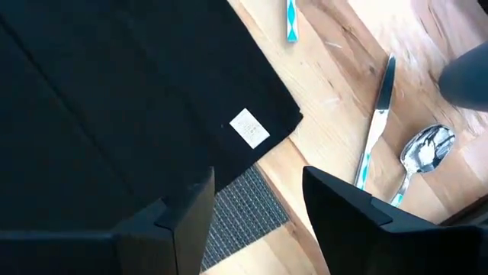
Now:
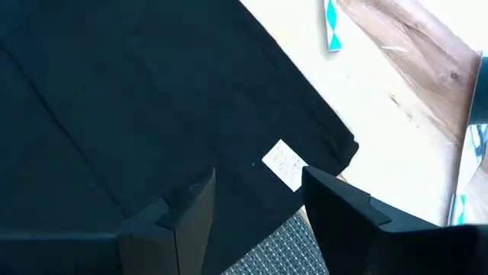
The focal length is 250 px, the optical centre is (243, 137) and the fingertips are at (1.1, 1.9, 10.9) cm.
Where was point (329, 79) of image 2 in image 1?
[286, 64]
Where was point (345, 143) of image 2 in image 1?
[293, 114]
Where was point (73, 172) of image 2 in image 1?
[63, 127]
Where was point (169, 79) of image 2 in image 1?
[156, 52]
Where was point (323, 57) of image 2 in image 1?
[283, 46]
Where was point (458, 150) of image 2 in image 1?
[369, 123]
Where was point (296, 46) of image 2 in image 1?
[262, 35]
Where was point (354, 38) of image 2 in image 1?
[306, 33]
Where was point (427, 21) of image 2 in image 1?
[358, 27]
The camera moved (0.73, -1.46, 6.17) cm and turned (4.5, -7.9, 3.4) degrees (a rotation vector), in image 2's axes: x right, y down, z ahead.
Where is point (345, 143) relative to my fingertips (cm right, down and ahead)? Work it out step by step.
Match in image 1: (293, 114)
Lens distortion: small
With the camera's turn undone = (293, 114) rotated by (-4.5, 7.9, -3.4) degrees = (329, 129)
Disparity in x = 329 - 345 = -16 px
Pixels from centre = 329 - 243 = 86 px
Depth = (focal length * move right - pixels from centre * move ahead) / disparity = (250 * 0.73 - 86 * 6.17) / (-16) = (182.5 - 530.62) / (-16) = -348.12 / (-16) = 21.8 cm
Right of the camera = (x - centre x) * depth / focal length = (345 - 243) * 21.8 / 250 = 8.9 cm
Down from the camera = (y - centre y) * depth / focal length = (143 - 137) * 21.8 / 250 = 0.5 cm
From the fingertips = (right, down, depth) - fingertips = (8.9, 0.5, 21.8) - (1.1, 1.9, 10.9) = (7.8, -1.4, 10.9) cm
Between the fingers? no
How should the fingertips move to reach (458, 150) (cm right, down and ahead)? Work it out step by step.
Match in image 1: (369, 123)
Lens distortion: small
With the camera's turn undone = (369, 123) rotated by (-4.5, 7.9, -3.4) degrees = (415, 133)
Disparity in x = 415 - 458 = -43 px
Pixels from centre = 415 - 243 = 172 px
Depth = (focal length * move right - pixels from centre * move ahead) / disparity = (250 * 0.73 - 172 * 6.17) / (-43) = (182.5 - 1061.24) / (-43) = -878.74 / (-43) = 20.4 cm
Right of the camera ~ 17.9 cm
Down from the camera ~ 1.0 cm
From the fingertips = (right, down, depth) - fingertips = (17.9, 1.0, 20.4) - (1.1, 1.9, 10.9) = (16.8, -0.9, 9.5) cm
Between the fingers? no
